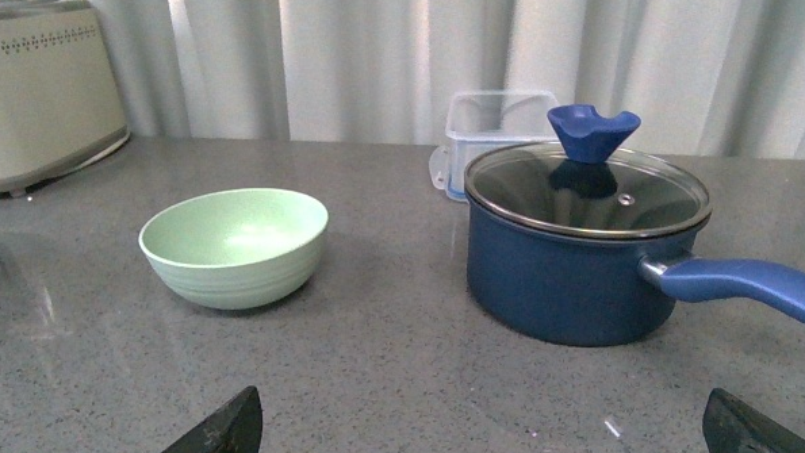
Which direction, left or right, aligns the end effector with the green bowl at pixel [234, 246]?
[A] right
[B] left
[B] left
Given the gripper's current pointing direction, how far ahead of the fingertips is the green bowl?
[A] 8.2 in
[B] 13.1 in
[B] 13.1 in
